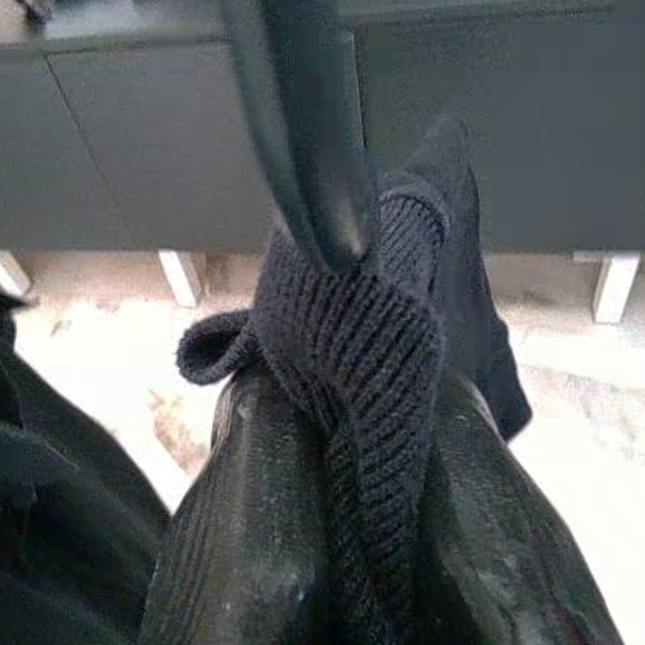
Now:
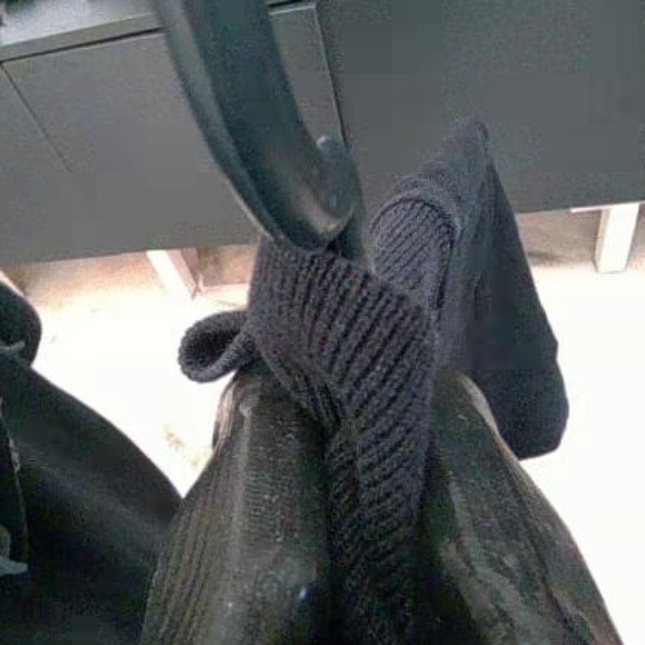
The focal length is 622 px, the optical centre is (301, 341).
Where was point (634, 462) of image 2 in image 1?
[613, 507]
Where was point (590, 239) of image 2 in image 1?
[589, 288]
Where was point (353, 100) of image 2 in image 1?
[378, 128]
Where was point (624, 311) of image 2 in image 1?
[615, 360]
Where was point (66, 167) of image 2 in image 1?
[92, 160]
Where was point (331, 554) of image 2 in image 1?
on the gripper
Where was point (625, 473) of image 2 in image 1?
[603, 517]
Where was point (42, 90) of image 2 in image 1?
[79, 83]
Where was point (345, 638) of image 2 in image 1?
on the gripper
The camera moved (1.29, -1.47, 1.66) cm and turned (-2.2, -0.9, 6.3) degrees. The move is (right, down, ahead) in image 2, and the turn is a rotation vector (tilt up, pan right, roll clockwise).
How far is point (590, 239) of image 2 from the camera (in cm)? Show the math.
Match in image 1: (589, 288)
Lens distortion: small
Corrected for the turn = (589, 288) rotated by (2.2, 0.9, -6.3) degrees = (593, 231)
Shift in y = 231 - 239 = -8 px, too small to triangulate
Estimated depth: about 96.9 cm
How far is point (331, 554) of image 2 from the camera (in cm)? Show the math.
Match in image 1: it moves with the camera, so can't triangulate
Estimated depth: about 6.1 cm
